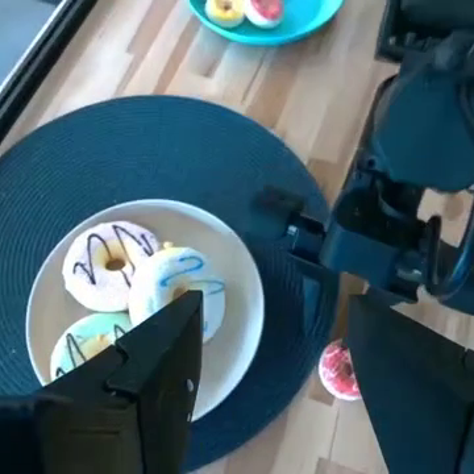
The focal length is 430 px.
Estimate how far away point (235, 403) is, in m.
0.360
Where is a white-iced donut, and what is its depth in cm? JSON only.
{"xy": [177, 271], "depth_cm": 34.7}
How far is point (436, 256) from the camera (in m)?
0.276
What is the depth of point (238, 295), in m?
0.380
